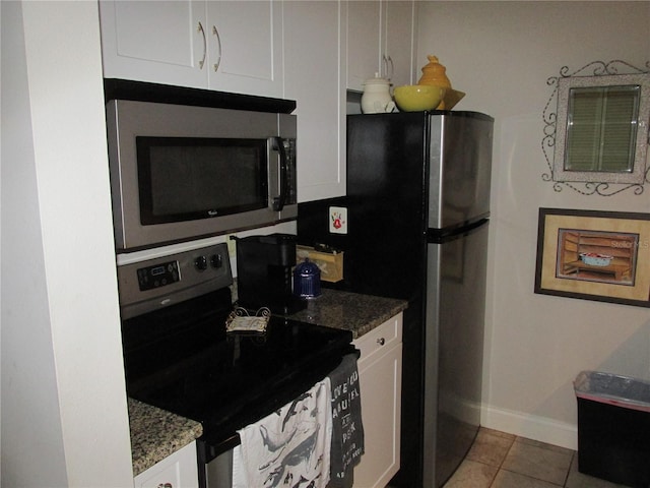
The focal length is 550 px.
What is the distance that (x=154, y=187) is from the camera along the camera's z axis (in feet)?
4.57

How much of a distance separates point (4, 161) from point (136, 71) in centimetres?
57

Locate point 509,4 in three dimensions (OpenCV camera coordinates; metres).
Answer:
(0.89, -1.16, 2.65)

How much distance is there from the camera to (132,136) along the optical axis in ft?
4.31

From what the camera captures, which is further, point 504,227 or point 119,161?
point 504,227

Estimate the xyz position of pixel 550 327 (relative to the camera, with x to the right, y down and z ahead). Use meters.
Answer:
(1.15, 0.43, 2.80)

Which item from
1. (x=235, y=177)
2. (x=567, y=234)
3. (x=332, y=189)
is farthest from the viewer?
(x=567, y=234)

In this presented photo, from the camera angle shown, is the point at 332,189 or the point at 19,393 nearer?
the point at 19,393

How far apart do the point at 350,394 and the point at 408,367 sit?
0.63 meters

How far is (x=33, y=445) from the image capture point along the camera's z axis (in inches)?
38.4

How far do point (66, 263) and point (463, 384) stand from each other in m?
2.14

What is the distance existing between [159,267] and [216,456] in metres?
0.73

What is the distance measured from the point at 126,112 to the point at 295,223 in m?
1.30

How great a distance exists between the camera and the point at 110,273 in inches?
36.6

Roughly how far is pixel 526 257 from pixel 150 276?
1.89m

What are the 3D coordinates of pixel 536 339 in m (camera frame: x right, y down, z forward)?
(1.10, 0.49, 2.85)

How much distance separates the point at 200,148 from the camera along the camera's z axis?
1.52 metres

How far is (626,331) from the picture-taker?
262 cm

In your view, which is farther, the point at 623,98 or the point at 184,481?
the point at 623,98

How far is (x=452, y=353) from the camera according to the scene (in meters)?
2.42

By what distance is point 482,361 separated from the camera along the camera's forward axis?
2.95 meters

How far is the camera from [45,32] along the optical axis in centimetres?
80

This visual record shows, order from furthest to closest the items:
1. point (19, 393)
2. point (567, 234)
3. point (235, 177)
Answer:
1. point (567, 234)
2. point (235, 177)
3. point (19, 393)
